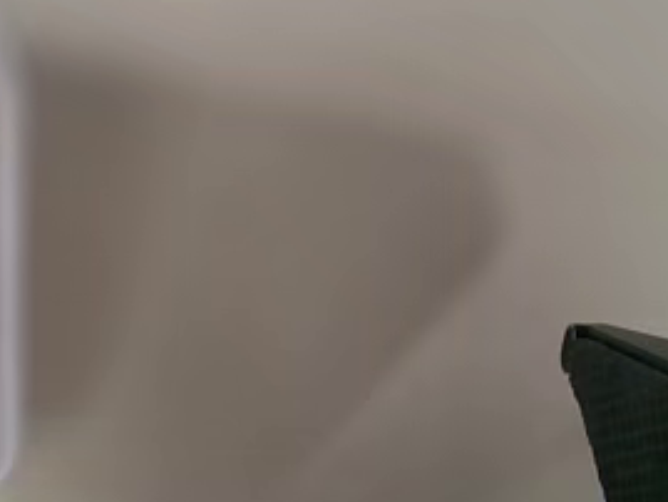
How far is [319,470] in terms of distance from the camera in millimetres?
159

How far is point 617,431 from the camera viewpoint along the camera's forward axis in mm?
96

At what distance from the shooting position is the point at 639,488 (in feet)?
0.299

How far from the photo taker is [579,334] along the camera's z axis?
10.7 cm
